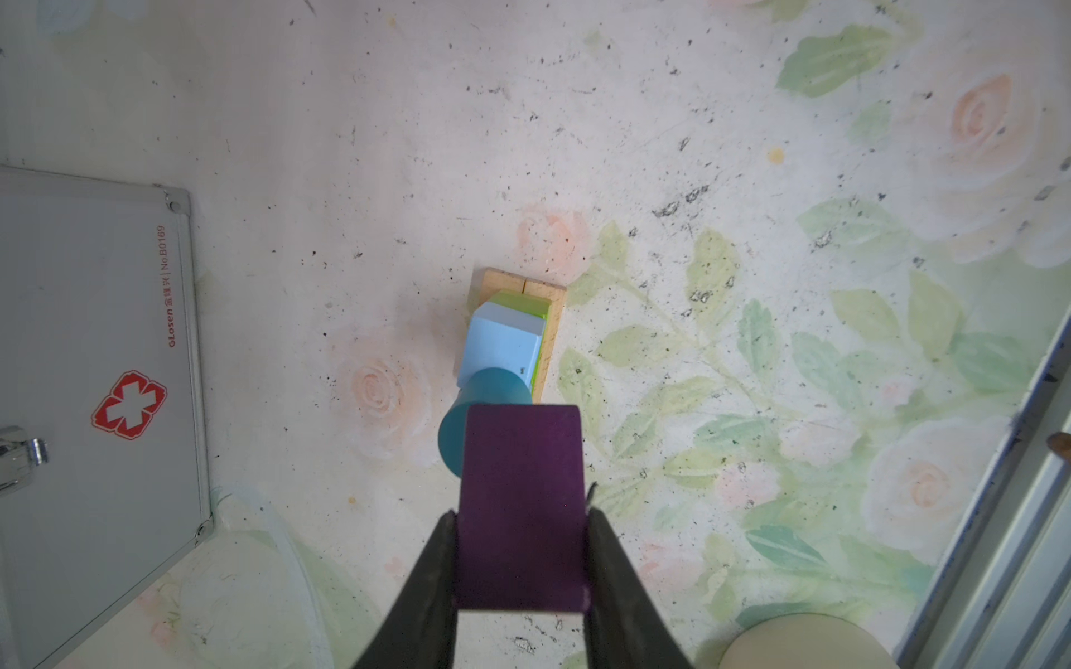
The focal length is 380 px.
the teal cylinder camera distance: 5.4 inches
distance between the teal cylinder at (496, 386) and the purple block at (522, 509): 2.1 inches
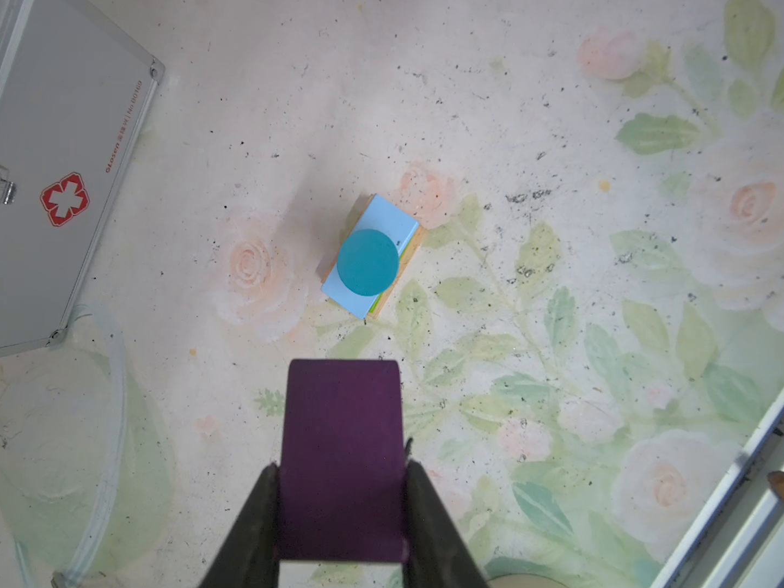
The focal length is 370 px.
the purple block camera distance: 3.4 inches
